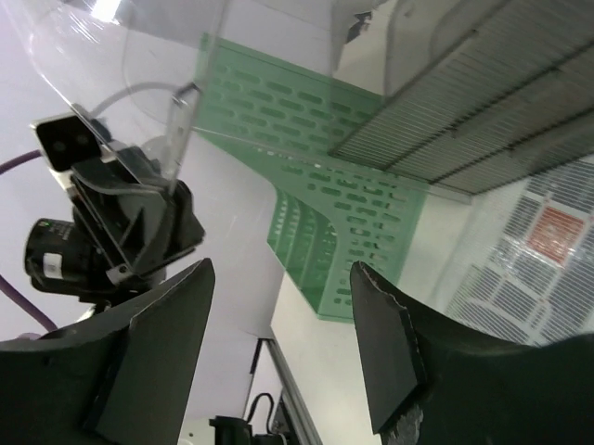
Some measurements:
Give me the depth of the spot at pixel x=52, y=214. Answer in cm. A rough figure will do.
Approximately 69 cm
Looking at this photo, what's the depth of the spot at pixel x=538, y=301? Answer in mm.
Approximately 265 mm
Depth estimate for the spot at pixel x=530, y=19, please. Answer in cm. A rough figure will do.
Approximately 13 cm
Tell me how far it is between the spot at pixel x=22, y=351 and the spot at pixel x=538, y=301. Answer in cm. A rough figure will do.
Approximately 31 cm
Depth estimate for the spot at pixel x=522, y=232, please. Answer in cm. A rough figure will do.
Approximately 29 cm
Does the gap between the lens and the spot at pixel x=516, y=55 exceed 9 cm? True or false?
True
